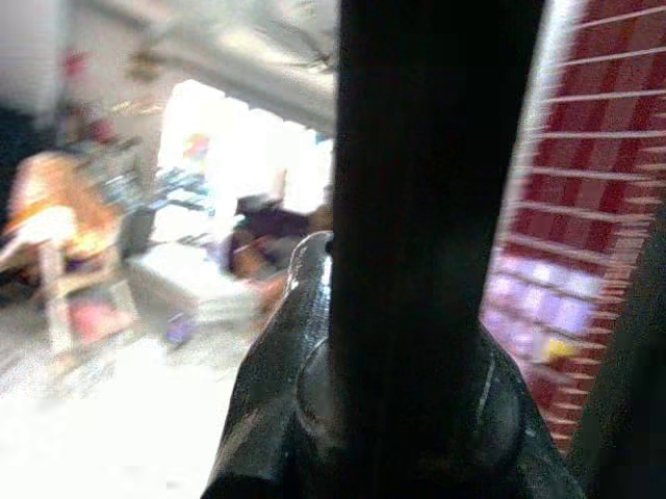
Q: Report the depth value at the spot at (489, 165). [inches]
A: 2.2 in
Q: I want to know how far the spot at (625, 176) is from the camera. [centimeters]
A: 52.6 cm
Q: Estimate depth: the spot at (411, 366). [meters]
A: 0.064 m
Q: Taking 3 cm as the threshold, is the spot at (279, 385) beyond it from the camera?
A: yes
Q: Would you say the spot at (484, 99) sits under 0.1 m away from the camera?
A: yes
